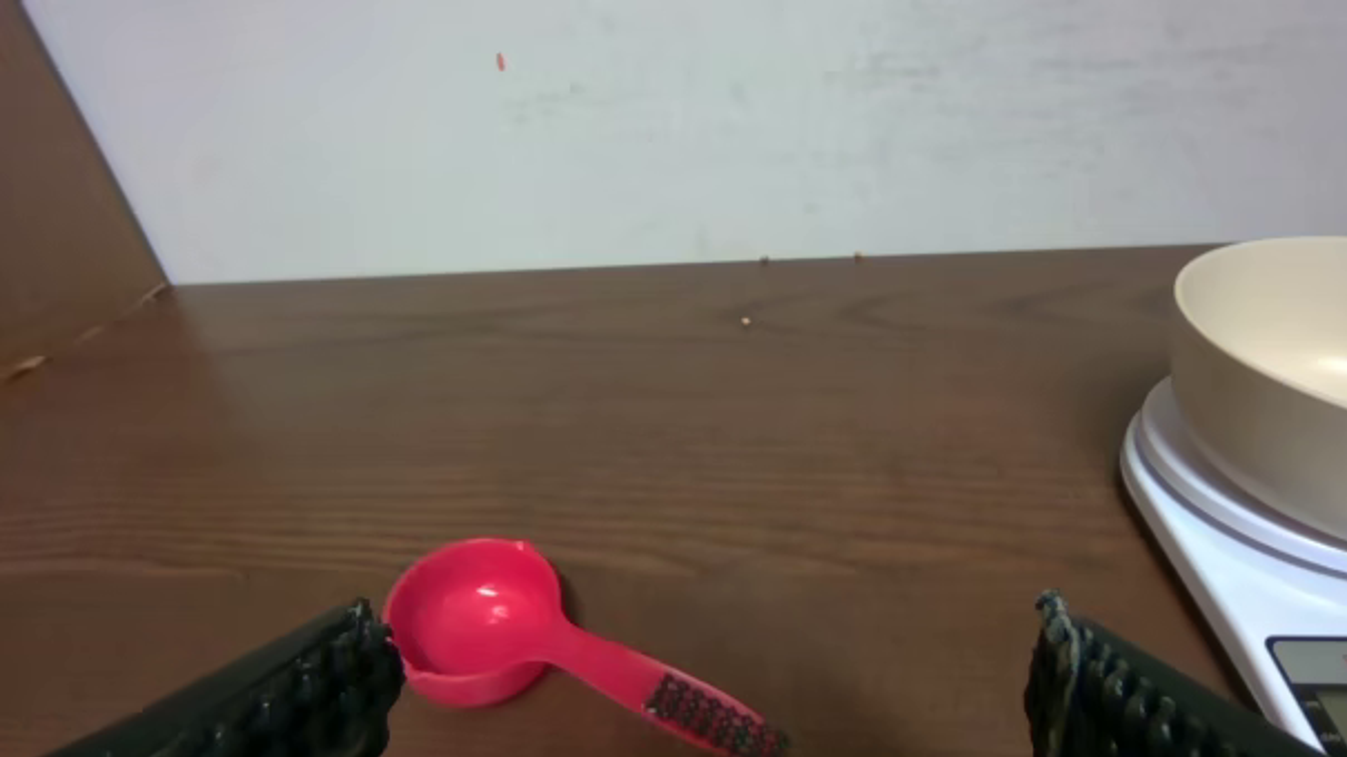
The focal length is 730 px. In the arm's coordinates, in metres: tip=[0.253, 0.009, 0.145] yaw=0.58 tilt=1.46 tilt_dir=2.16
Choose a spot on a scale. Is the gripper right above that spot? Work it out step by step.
Scale: pixel (1308, 600)
Where the gripper would land: below the picture
Gap right in the picture: about 0.204 m
Gap up in the picture: about 0.118 m
Picture right, in the arm's axes = (cos(yaw), sin(yaw)) = (cos(0.58), sin(0.58)) = (0.836, 0.548)
Picture up, in the arm's axes = (-sin(yaw), cos(yaw)) = (-0.548, 0.836)
Move = gap right * picture right + gap up * picture up = 0.204 * (0.836, 0.548) + 0.118 * (-0.548, 0.836) = (0.106, 0.210) m
Goal = tip + move = (0.253, 0.009) + (0.106, 0.210) = (0.359, 0.219) m
Distance to move = sqrt(0.106^2 + 0.210^2) = 0.235 m
Lined up (within 0.02 m)? 0.235 >= 0.02, so no
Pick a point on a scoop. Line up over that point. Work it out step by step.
Scoop: pixel (482, 626)
Where the gripper would land: below the picture
Gap right in the picture: about -0.106 m
Gap up in the picture: about 0.133 m
Picture right, in the arm's axes = (cos(yaw), sin(yaw)) = (cos(0.58), sin(0.58)) = (0.836, 0.548)
Picture up, in the arm's axes = (-sin(yaw), cos(yaw)) = (-0.548, 0.836)
Move = gap right * picture right + gap up * picture up = -0.106 * (0.836, 0.548) + 0.133 * (-0.548, 0.836) = (-0.162, 0.053) m
Goal = tip + move = (0.253, 0.009) + (-0.162, 0.053) = (0.091, 0.062) m
Distance to move = sqrt((-0.162)^2 + 0.053^2) = 0.170 m
Lined up before moving (within 0.02 m)? 0.170 >= 0.02, so no
